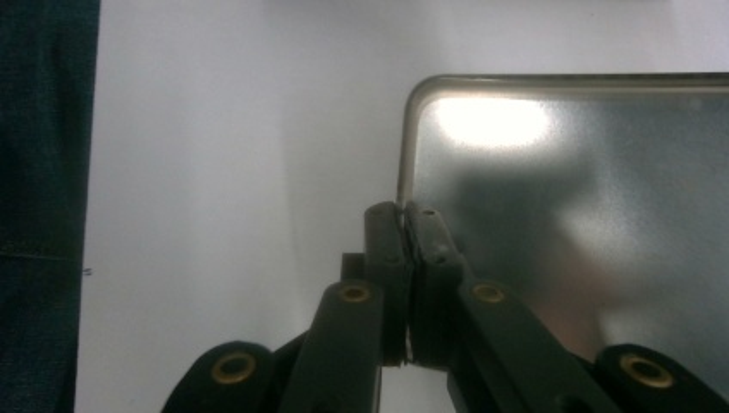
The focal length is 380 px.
<question>What depth does the camera see the point at <159, 308> at?</question>
<answer>5.9 inches</answer>
<question>delta depth the point at <49, 104> vs the point at <243, 226>?</question>
<answer>1.3 inches</answer>
<question>nearer the camera? the point at <346, 214> or the point at <525, 214></question>
<answer>the point at <525, 214></answer>
